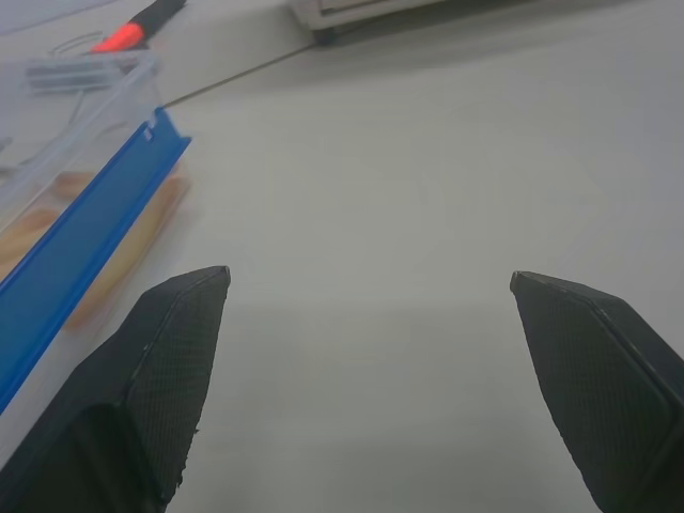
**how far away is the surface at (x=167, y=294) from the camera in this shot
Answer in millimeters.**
75 millimeters

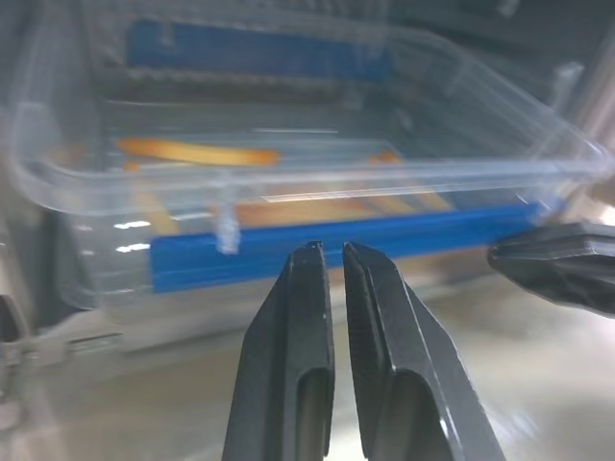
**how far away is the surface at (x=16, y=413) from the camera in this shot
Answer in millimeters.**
136 millimeters

